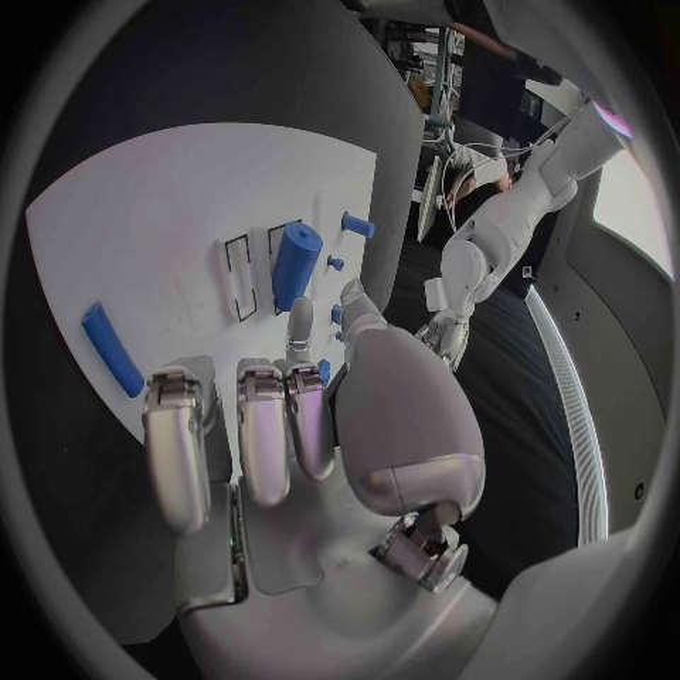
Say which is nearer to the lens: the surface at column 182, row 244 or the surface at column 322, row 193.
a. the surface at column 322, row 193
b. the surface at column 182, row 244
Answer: b.
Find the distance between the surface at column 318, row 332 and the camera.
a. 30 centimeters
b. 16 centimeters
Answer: a.
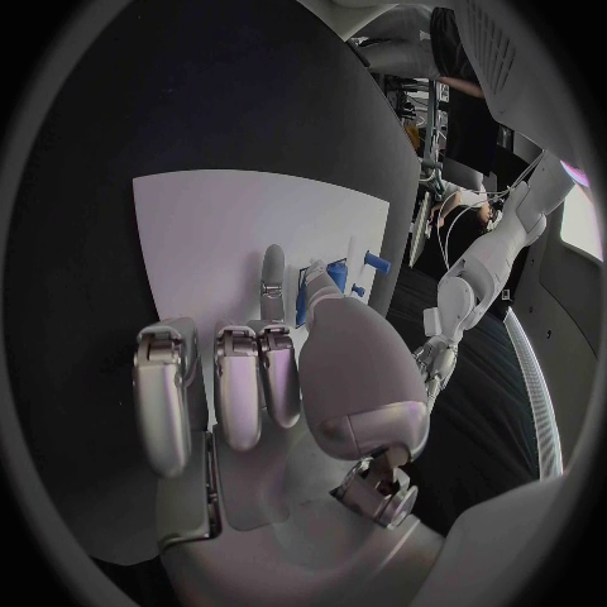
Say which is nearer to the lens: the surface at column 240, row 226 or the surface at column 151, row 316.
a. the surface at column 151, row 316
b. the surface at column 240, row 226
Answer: a.
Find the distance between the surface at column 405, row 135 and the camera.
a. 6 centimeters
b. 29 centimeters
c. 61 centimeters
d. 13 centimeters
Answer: b.
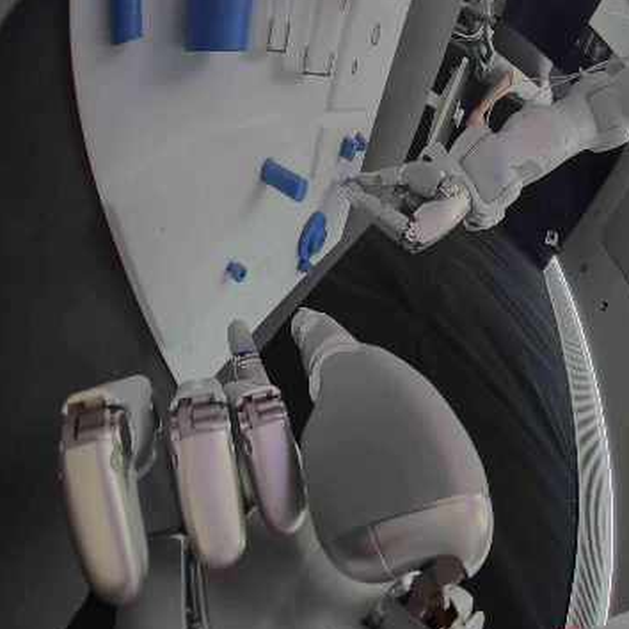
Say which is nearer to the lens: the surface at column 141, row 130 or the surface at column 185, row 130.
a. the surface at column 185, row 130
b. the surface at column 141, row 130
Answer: b.
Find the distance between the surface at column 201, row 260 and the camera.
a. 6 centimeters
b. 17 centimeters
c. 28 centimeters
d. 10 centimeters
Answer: b.
